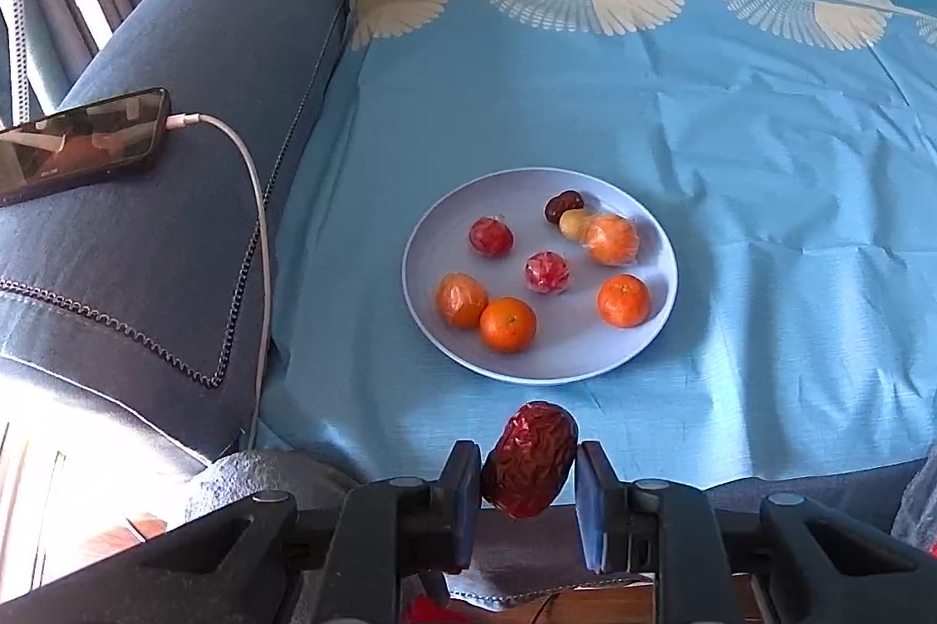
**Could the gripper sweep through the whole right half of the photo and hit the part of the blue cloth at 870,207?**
yes

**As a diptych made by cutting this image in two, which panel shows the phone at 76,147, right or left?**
left

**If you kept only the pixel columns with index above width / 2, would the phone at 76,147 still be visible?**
no

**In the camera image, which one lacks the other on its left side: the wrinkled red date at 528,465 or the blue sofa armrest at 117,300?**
the blue sofa armrest

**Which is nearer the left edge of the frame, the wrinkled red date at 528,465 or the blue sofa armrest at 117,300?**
the blue sofa armrest

